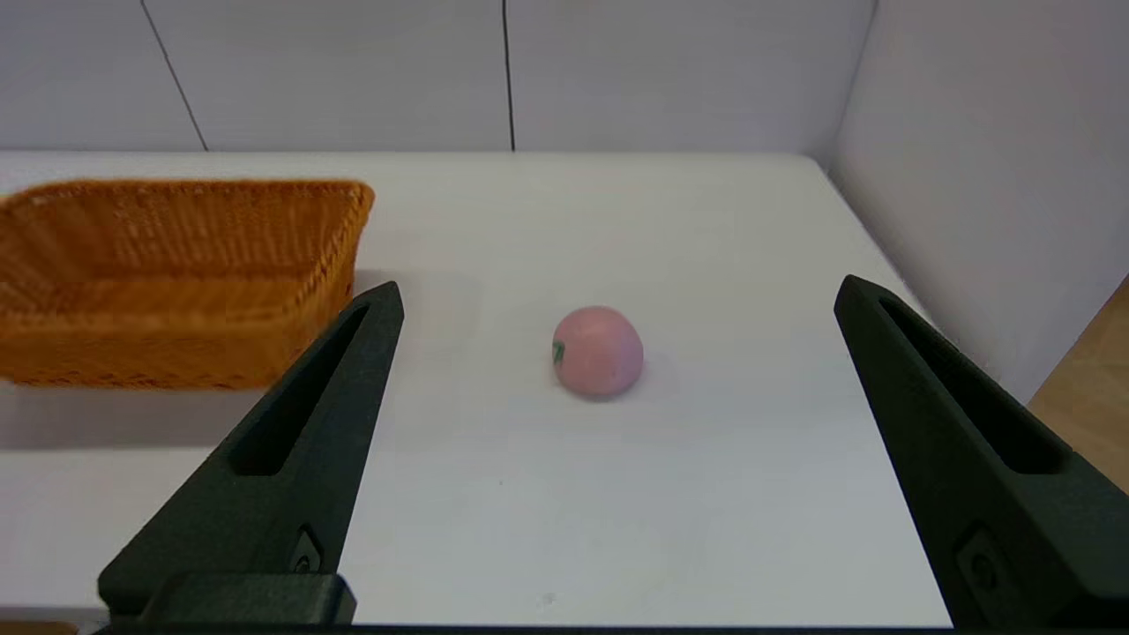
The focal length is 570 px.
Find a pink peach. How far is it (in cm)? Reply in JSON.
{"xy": [598, 348], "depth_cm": 34.8}
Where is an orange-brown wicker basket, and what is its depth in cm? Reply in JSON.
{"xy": [177, 273], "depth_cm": 48.6}
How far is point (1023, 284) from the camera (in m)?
0.391
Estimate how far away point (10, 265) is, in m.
0.435
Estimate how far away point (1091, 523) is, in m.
0.069
